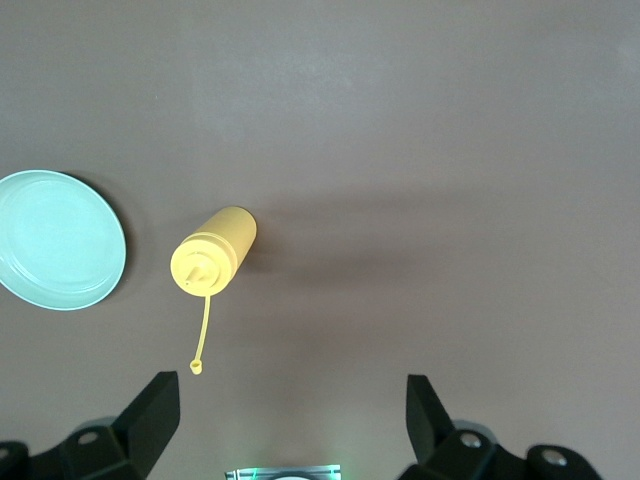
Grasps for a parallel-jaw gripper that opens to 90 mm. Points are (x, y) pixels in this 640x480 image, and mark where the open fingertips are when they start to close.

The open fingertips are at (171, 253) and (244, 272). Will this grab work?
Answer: Yes

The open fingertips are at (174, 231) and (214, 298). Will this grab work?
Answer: Yes

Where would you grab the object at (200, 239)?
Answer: [[176, 234], [238, 284]]

